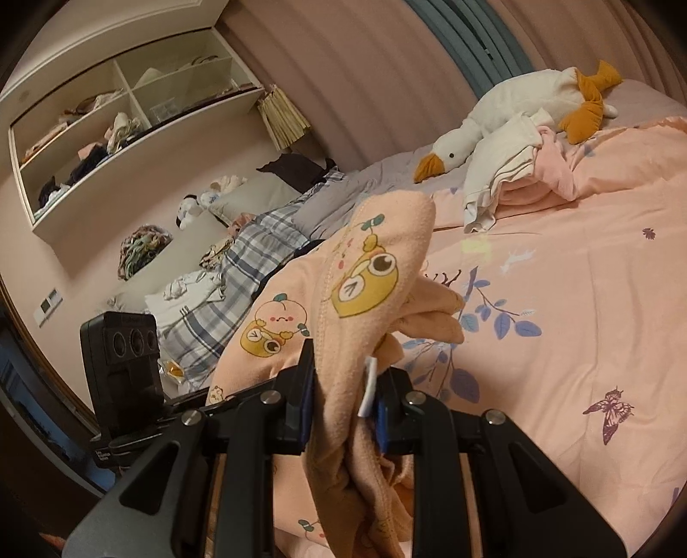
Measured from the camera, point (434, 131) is 1183 millimetres away.
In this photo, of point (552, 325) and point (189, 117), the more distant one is point (189, 117).
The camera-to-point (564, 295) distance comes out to 260 millimetres.
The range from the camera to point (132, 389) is 126 millimetres.
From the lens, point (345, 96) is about 1276 millimetres away.
